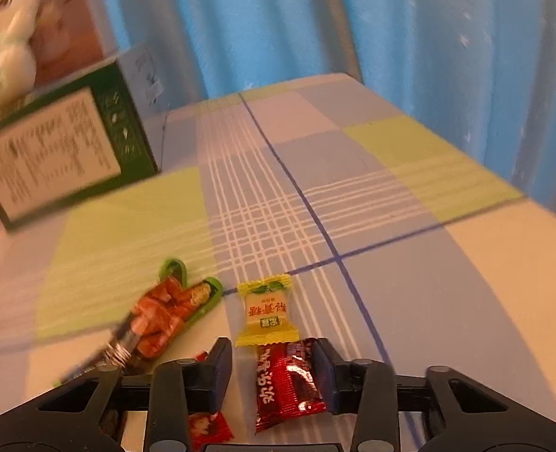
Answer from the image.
[INFO] the surface at (450, 188) rearward offset from the dark red candy near (289, 382) (cm): 11.9
[INFO] further back: the small orange-red candy near (208, 427) or the surface at (435, 107): surface at (435, 107)
[INFO] Distance (the small orange-red candy near (208, 427), the dark red candy near (289, 382)) (cm): 4.0
[INFO] the yellow candy near (265, 313) distance to camera (cm): 18.2
[INFO] farther item, the surface at (7, 328) vs the long green snack packet near (163, 320): surface at (7, 328)
[INFO] viewer distance to the surface at (261, 309) (cm): 18.5
[INFO] deeper of the surface at (28, 28) and the surface at (514, 210): surface at (28, 28)
